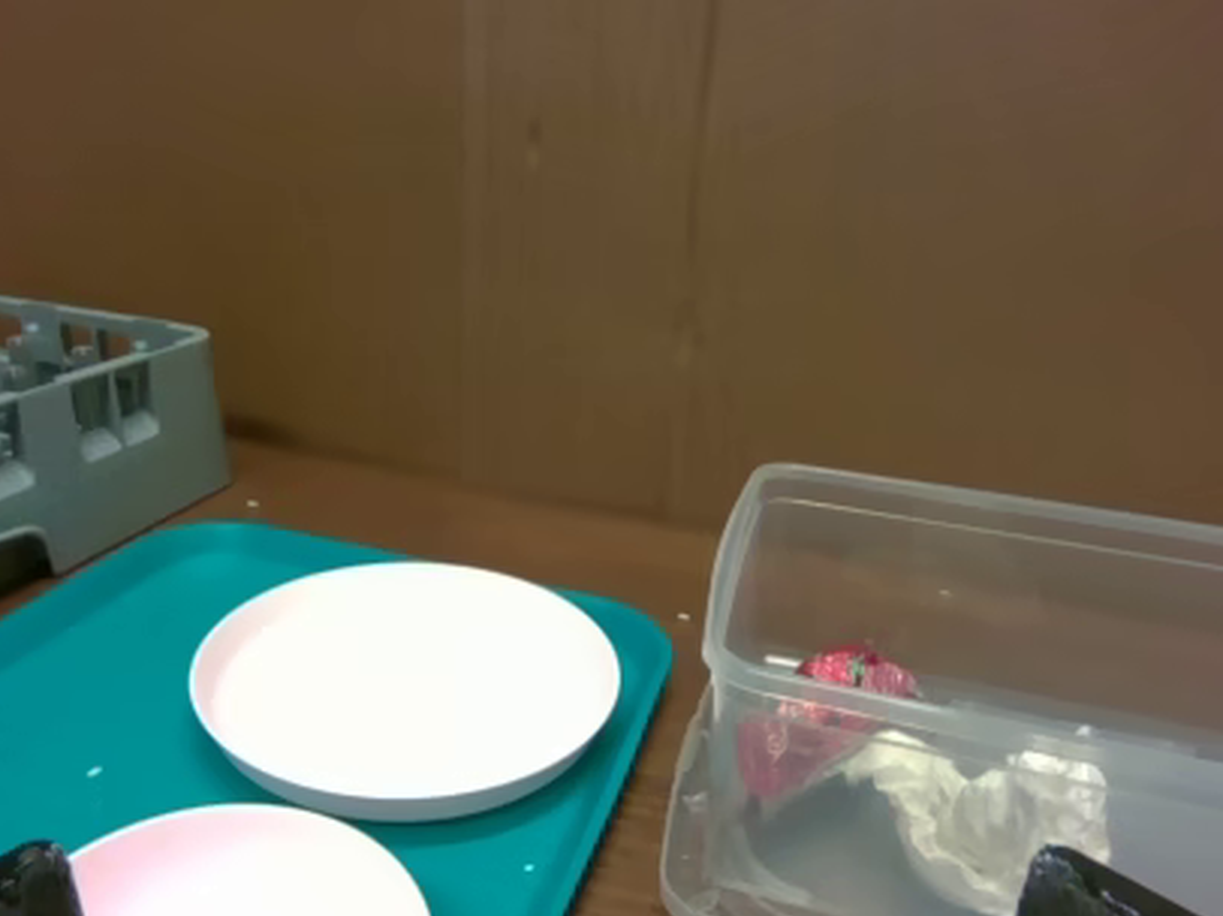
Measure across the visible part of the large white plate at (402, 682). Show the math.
Actual size ≈ 17.9 cm
Edges: (191, 691), (616, 691)
Apparent size = 616 − 191 = 425 px
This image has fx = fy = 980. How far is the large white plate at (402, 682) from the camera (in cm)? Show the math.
Distance = focal length × actual size ÷ apparent size = 980 × 17.9 ÷ 425 = 41.3 cm
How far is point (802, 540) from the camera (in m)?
0.450
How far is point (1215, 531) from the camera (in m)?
0.397
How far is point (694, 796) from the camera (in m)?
0.372
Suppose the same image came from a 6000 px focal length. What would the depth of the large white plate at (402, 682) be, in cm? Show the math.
Distance = focal length × actual size ÷ apparent size = 6000 × 17.9 ÷ 425 = 252.7 cm
